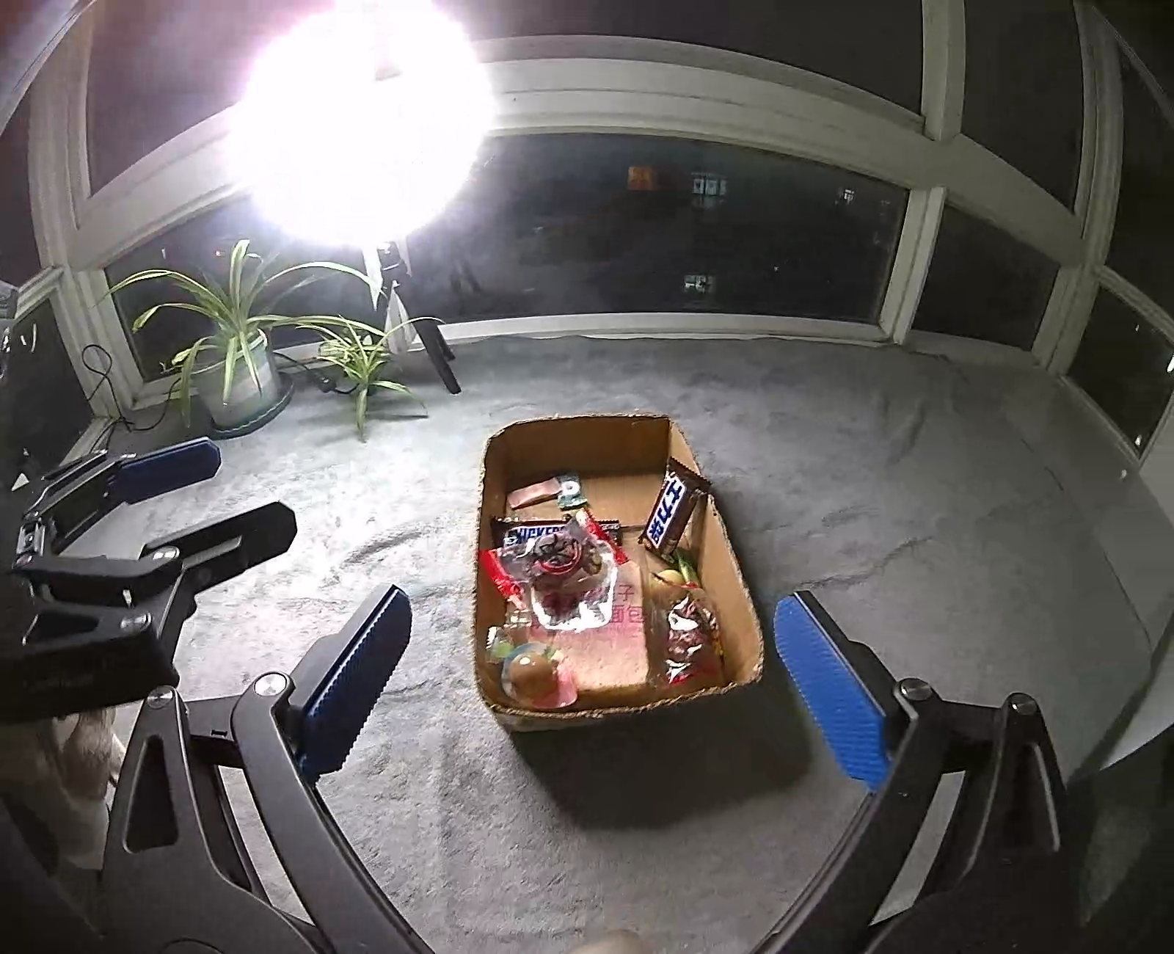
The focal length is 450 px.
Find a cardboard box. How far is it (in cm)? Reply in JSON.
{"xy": [621, 455], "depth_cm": 43.5}
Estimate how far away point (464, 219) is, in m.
0.562
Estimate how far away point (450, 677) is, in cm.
28.8
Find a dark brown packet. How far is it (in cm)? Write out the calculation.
Pixel: (682, 488)
Edge pixels: (647, 547), (691, 471)
Span in the image = √((691 − 647)² + (547 − 471)²) = 88 px
Real span ≈ 7.1 cm
Distance = focal length × real span ÷ span in the image = 450 × 7.1 ÷ 88 = 36.3 cm
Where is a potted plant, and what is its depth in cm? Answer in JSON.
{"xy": [242, 332], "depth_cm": 43.7}
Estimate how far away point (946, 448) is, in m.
0.485
